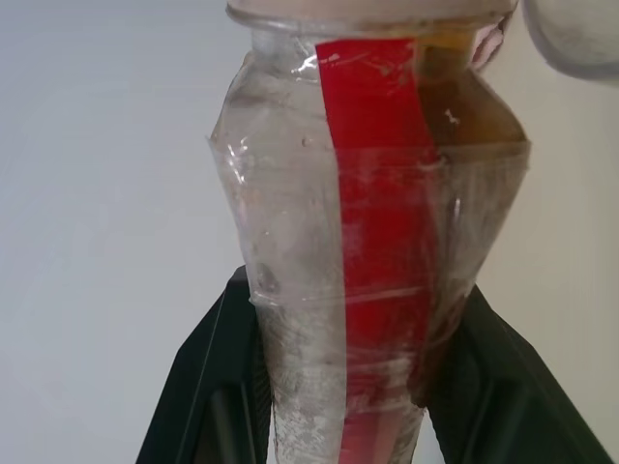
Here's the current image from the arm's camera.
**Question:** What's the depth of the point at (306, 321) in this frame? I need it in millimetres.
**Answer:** 63

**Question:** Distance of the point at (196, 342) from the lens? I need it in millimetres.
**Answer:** 65

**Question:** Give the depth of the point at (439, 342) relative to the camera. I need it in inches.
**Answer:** 2.6

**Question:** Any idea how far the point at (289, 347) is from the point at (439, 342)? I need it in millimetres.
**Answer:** 26

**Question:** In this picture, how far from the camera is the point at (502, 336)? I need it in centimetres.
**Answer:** 6.4

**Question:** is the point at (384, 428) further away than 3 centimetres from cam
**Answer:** yep

